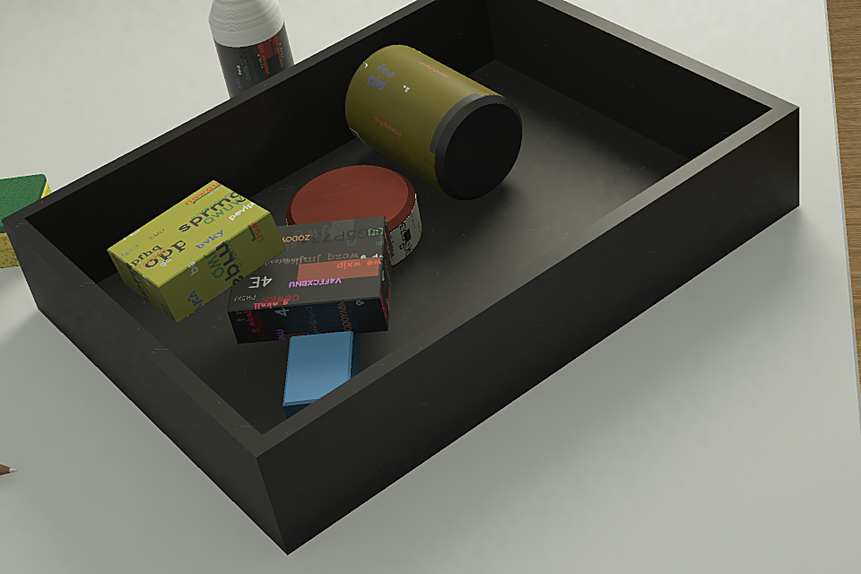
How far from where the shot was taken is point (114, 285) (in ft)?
3.35

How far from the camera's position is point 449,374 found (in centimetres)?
83.8

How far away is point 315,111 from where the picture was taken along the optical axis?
3.542ft

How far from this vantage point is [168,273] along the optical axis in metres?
0.88

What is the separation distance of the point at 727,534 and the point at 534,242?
0.27 m

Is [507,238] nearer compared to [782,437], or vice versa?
[782,437]

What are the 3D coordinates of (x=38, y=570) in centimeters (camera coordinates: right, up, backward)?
(-21.3, -15.4, -83.9)

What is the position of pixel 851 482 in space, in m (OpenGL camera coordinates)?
(0.218, -0.101, -0.799)

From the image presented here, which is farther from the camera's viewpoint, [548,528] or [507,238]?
[507,238]

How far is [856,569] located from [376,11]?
670mm

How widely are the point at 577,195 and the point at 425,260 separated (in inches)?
4.43

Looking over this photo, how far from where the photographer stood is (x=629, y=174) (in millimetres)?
1029

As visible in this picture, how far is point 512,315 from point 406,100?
22.4 cm

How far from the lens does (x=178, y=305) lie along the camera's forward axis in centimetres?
88.5

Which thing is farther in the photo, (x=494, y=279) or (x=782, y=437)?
(x=494, y=279)

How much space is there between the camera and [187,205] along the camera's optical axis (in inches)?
36.88

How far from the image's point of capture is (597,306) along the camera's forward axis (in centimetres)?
89.5
